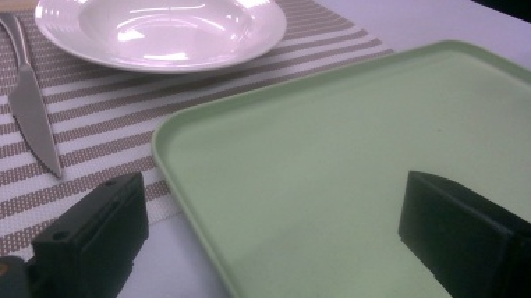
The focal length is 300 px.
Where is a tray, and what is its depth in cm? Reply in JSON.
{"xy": [337, 173], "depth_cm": 19.9}
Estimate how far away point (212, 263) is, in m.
0.140
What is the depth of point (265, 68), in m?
0.279
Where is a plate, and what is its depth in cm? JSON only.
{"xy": [158, 32], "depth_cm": 28.9}
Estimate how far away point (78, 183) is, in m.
0.175
